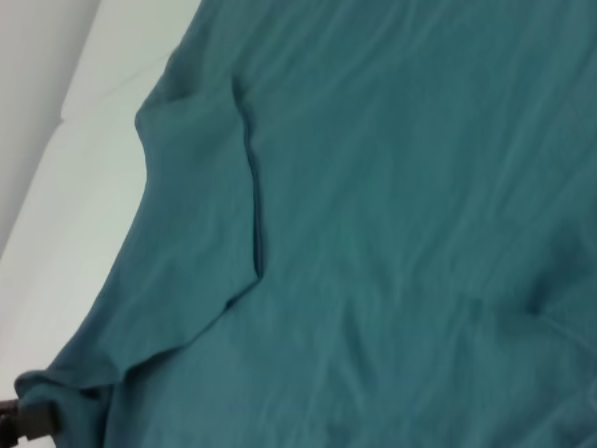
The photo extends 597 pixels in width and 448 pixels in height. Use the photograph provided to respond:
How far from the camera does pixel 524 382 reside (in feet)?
0.856

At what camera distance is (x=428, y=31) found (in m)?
0.387

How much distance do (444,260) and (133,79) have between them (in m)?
0.497

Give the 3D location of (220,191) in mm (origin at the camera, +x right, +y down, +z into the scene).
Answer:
(-47, -20, 487)

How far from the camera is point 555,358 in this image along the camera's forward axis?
0.256 meters

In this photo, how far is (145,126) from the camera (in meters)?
0.575

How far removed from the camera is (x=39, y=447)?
579 mm

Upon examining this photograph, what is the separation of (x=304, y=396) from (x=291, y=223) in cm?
9.9

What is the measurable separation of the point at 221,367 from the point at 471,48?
0.647 ft

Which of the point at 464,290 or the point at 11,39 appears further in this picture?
the point at 11,39

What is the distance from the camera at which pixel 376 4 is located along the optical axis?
436mm

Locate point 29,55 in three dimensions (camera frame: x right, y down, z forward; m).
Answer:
(-0.308, -0.194, 0.936)

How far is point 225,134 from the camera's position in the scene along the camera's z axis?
50.7 cm

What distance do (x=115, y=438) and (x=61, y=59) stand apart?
1.994 feet

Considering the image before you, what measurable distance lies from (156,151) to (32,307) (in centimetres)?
23.2

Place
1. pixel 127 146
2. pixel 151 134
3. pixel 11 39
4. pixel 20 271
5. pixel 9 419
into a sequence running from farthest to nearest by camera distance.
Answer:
pixel 11 39 → pixel 20 271 → pixel 127 146 → pixel 151 134 → pixel 9 419

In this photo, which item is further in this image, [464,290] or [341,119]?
[341,119]

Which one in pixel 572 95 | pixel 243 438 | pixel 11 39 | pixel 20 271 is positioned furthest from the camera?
pixel 11 39

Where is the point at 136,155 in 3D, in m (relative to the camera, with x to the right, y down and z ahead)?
(-0.130, -0.055, 0.653)

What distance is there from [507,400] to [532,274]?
44mm

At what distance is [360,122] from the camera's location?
1.315 feet

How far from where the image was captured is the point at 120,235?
0.611 meters

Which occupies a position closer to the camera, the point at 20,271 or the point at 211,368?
the point at 211,368
